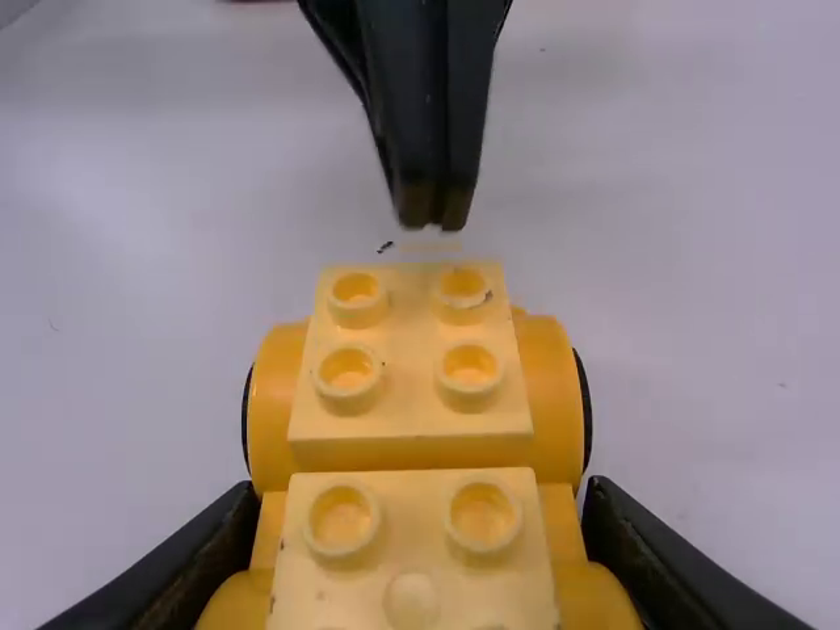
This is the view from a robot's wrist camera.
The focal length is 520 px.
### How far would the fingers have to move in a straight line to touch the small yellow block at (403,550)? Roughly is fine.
3 centimeters.

